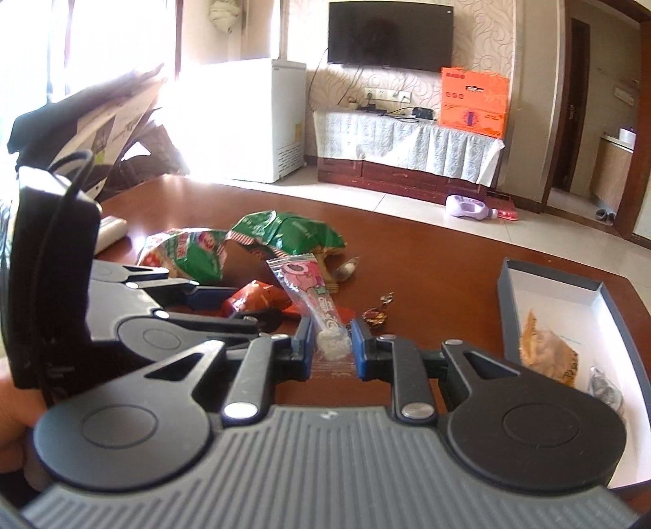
depth from camera for the point at x=173, y=20
Give it in metres. Answer in JSON. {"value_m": 1.60}
Depth-wise, which is further back, the point at x=361, y=29 or the point at x=311, y=50? Answer in JSON. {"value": "point at x=311, y=50"}
How far away from the viewer does the point at x=169, y=20 sit (metres)? Answer in JSON. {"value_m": 1.57}
what is distance of the point at x=182, y=52 to the camera
Give it in metres. Answer in JSON. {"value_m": 1.82}
Work out how far the point at x=547, y=231 is from the camera's viewpoint. Give it in metres. Answer in JSON. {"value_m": 1.63}
Estimate, in the real 3D scene, the distance from the point at x=173, y=20 to the point at x=169, y=20. Give it in metres. Answer in JSON. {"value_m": 0.04}
